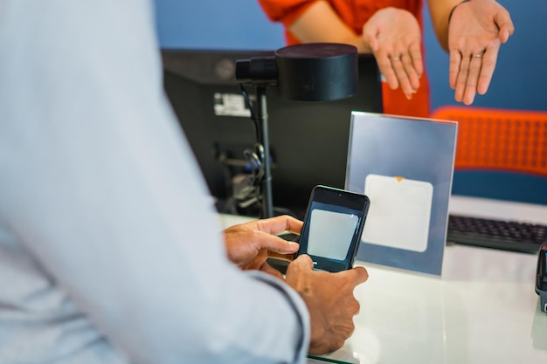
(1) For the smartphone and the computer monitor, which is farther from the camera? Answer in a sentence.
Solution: Out of the smartphone and the computer monitor, the one further from the camera is the computer monitor.
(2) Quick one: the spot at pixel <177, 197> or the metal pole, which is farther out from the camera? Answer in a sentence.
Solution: Measured from the camera, the farther of the metal pole and the spot at pixel <177, 197> is the metal pole.
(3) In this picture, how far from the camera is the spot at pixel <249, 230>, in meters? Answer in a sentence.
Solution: Measured from the camera, the spot at pixel <249, 230> is 1.6 m away.
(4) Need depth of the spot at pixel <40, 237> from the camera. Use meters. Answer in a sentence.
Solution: The spot at pixel <40, 237> sits 1.2 m from the camera.
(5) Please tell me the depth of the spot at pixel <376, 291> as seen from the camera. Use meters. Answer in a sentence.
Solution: From where the picture was taken, the spot at pixel <376, 291> is about 1.6 m away.
